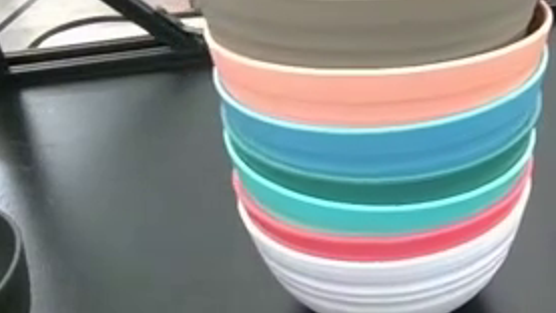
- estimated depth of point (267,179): 28.3 cm.
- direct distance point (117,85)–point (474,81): 58.6 cm.
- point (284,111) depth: 25.4 cm.
